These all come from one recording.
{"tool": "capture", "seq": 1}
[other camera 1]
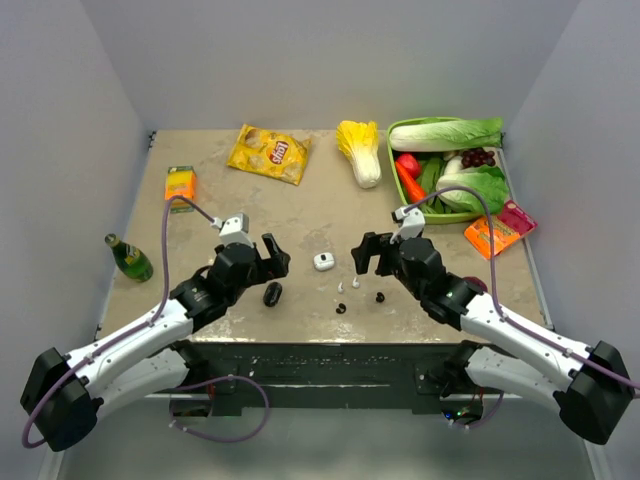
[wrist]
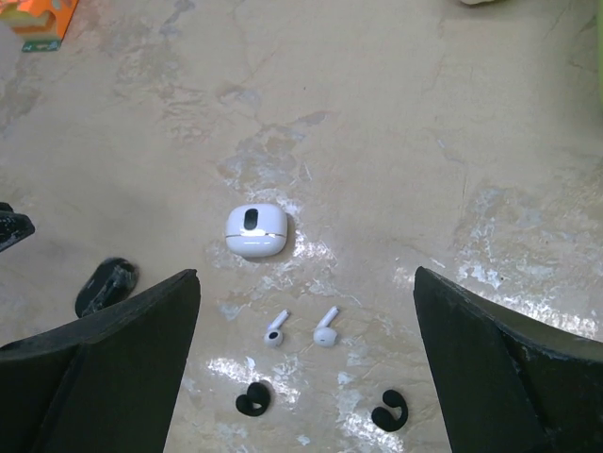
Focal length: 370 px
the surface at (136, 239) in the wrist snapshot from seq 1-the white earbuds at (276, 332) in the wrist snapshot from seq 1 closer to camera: white earbuds at (276, 332) in the wrist snapshot from seq 1
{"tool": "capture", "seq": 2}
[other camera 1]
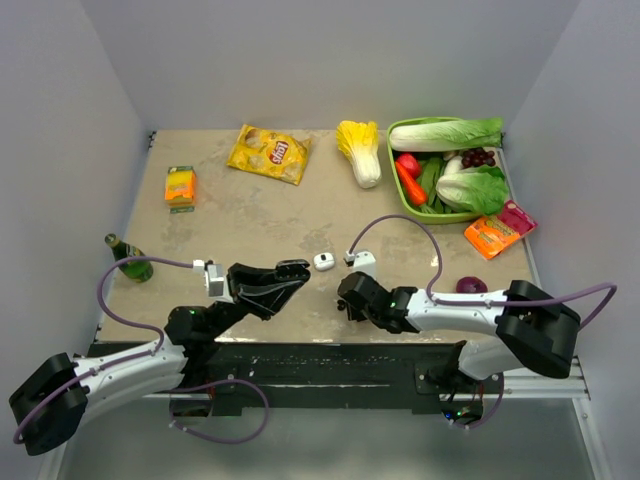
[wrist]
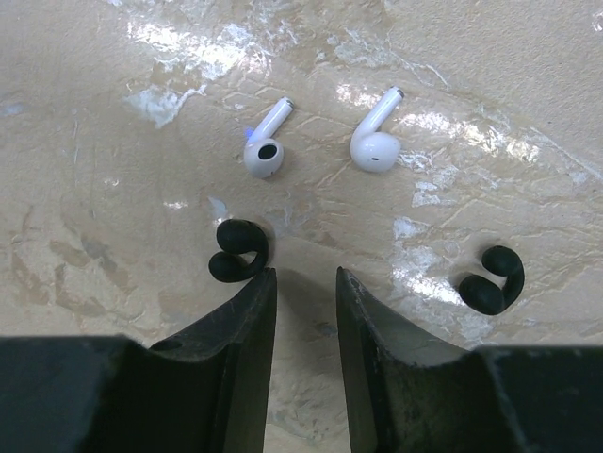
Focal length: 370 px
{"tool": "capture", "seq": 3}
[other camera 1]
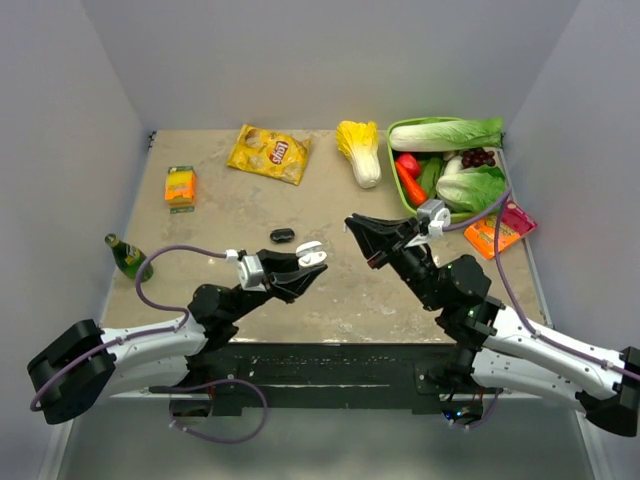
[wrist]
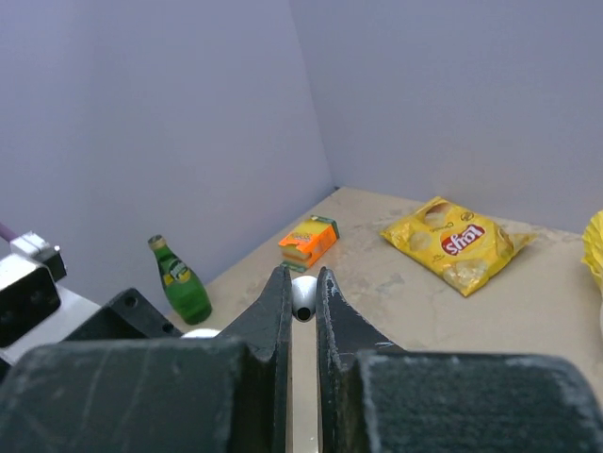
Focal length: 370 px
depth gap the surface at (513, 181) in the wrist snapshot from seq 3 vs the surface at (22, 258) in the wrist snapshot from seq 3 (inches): 18.1
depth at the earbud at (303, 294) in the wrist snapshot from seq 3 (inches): 4.9
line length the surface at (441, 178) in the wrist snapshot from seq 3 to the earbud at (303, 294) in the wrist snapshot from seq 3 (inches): 29.1
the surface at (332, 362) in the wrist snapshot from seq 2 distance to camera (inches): 6.4
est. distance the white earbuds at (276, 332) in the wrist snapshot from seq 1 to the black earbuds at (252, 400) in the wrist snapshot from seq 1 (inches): 2.2
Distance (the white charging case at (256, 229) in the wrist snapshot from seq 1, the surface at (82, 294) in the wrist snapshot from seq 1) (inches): 7.1
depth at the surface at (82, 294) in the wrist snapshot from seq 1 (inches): 13.3
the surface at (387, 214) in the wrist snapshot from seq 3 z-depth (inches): 33.5
